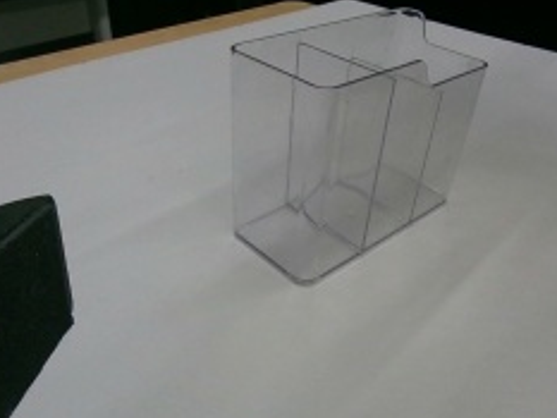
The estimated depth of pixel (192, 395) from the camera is 20.2 cm.
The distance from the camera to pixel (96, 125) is 39.3 cm.
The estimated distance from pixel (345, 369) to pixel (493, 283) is 10.0 cm.
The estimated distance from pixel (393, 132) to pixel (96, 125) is 24.4 cm.
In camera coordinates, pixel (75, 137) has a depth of 37.8 cm.
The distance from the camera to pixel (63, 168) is 34.1 cm.
